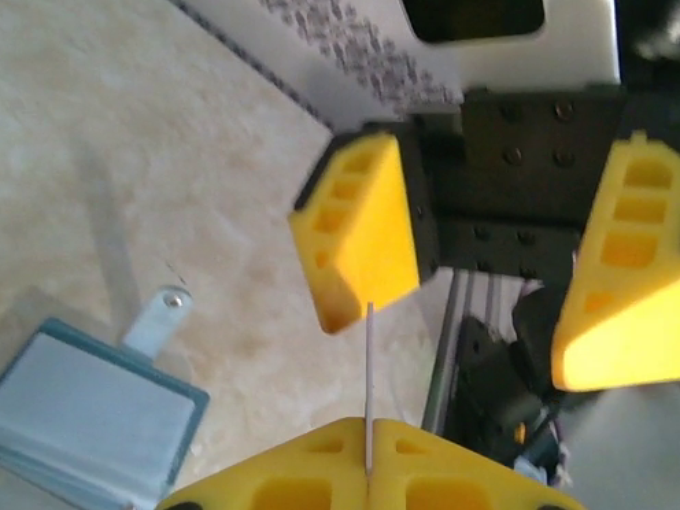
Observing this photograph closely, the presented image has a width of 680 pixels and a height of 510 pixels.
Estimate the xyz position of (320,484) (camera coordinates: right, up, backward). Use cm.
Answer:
(-0.3, -3.0, -7.1)

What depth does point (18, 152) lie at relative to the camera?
0.375 metres

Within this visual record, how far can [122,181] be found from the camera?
1.353ft

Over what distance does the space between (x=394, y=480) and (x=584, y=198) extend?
130mm

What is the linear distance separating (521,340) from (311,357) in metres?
0.165

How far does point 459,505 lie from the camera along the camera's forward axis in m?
0.072

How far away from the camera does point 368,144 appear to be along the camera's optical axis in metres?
0.172

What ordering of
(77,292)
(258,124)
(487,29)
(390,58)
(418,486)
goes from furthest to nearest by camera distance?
1. (390,58)
2. (258,124)
3. (77,292)
4. (487,29)
5. (418,486)

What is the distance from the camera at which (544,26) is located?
14.8 centimetres

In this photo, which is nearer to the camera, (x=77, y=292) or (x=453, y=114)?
(x=453, y=114)

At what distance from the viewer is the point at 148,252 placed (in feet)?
1.264

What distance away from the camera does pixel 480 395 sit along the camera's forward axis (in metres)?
0.454

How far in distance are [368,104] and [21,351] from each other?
51.5cm

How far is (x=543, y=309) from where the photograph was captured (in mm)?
407

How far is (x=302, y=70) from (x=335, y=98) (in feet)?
0.179

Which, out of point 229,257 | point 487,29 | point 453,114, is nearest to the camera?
point 487,29

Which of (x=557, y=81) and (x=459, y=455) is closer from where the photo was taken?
(x=459, y=455)

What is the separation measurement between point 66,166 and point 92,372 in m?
0.166

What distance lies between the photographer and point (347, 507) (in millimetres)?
64

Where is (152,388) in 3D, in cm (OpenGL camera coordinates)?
(-10.8, -7.7, -31.6)

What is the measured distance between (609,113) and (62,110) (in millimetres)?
405

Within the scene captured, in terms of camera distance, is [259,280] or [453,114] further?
[259,280]

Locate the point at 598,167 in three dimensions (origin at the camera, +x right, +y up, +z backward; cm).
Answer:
(7.9, 2.7, -16.0)
